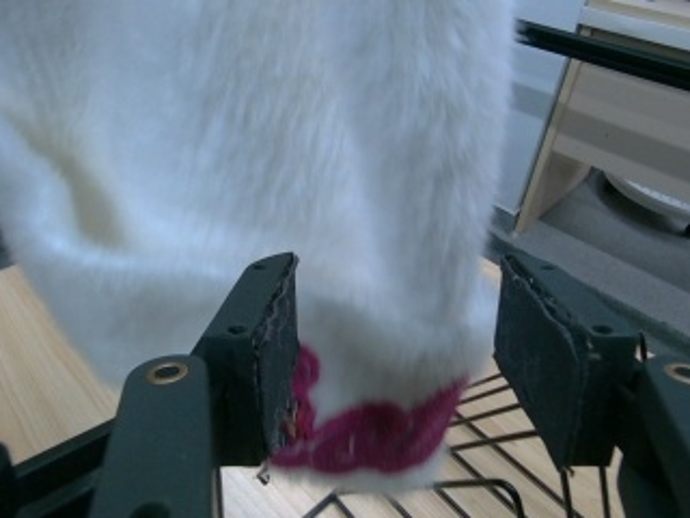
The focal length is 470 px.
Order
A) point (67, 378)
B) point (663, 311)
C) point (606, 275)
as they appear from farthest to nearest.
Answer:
1. point (606, 275)
2. point (663, 311)
3. point (67, 378)

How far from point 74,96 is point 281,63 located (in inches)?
2.71

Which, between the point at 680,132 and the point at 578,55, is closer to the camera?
the point at 578,55

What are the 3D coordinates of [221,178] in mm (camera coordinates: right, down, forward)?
(-37, -24, 141)

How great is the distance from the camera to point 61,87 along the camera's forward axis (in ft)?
0.459

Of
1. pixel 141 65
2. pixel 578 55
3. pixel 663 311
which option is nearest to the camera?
pixel 141 65

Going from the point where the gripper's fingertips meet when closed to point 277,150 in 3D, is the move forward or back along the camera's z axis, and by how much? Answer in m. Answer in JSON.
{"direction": "forward", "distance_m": 0.018}

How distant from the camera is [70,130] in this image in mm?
146

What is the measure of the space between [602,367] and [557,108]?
1.452 metres

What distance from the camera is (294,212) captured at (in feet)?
0.438

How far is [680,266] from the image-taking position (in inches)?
58.39

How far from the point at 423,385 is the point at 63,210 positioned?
0.119 m

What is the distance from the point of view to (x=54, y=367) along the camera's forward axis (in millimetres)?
417

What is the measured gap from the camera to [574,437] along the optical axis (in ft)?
0.236

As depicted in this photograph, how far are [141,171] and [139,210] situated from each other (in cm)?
1.2

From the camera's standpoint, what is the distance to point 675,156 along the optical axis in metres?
1.172

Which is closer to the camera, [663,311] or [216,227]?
[216,227]

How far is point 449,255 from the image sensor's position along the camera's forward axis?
0.323ft

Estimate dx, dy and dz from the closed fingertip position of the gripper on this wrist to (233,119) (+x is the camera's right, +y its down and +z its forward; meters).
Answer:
(-0.043, -0.045, 0.019)

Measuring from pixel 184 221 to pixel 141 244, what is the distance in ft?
0.049

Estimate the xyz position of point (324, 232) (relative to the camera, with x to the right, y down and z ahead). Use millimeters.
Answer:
(-5, -7, 127)

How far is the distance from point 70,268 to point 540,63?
141.7 cm

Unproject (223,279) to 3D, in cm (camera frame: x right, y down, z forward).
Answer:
(-3.6, 0.6, 14.2)

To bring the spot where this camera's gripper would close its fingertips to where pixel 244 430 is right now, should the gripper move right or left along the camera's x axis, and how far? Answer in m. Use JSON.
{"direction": "left", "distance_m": 0.028}

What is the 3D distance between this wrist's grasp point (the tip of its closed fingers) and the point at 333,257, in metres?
0.021

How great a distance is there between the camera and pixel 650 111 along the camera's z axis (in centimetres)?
117.5

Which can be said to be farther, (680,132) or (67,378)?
(680,132)
